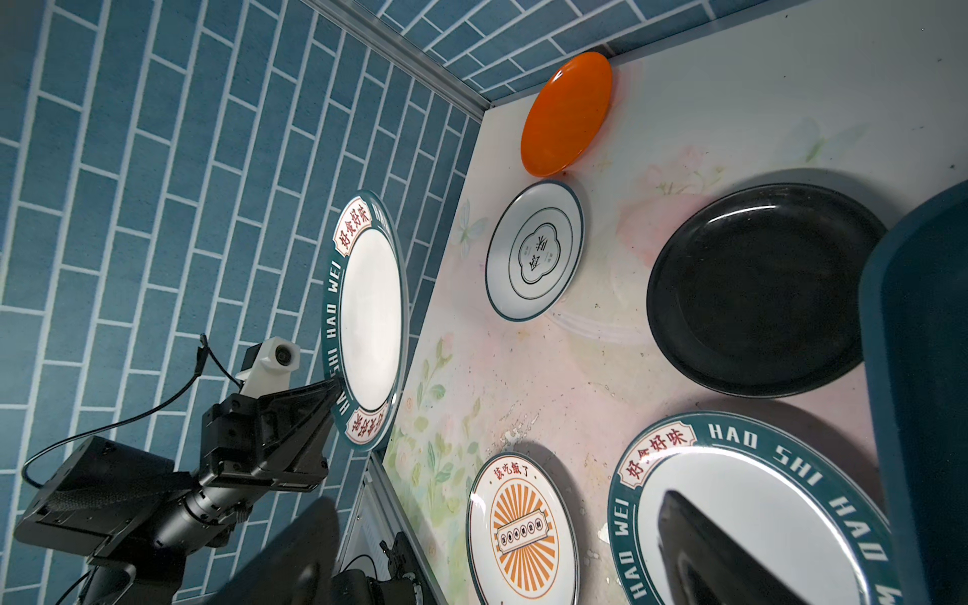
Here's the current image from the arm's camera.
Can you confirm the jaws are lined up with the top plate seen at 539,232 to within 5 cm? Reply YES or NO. NO
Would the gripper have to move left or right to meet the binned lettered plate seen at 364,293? Left
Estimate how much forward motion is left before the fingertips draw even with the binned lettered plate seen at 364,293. 19.5 cm
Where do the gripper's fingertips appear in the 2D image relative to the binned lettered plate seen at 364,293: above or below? Below
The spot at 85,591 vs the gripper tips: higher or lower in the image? Lower
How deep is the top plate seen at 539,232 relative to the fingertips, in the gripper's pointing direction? 40.0 cm
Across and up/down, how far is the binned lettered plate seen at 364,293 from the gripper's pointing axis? Left 10.1 cm and down 2.2 cm
